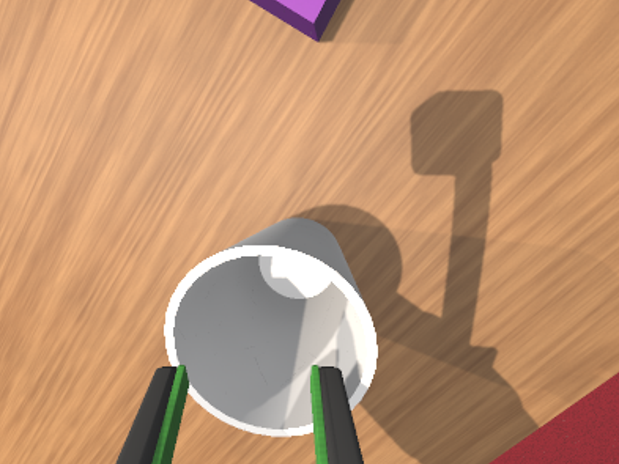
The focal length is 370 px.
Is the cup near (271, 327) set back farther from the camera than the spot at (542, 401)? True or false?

False

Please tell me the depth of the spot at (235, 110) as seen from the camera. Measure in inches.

7.3 in, roughly.

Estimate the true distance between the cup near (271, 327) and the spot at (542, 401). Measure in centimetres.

About 15.6 cm, straight-line.

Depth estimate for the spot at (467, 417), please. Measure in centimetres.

The camera is 21.5 cm from the spot at (467, 417).

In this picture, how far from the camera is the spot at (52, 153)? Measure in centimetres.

19.7 cm or so.

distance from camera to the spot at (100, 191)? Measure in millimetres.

200 mm.

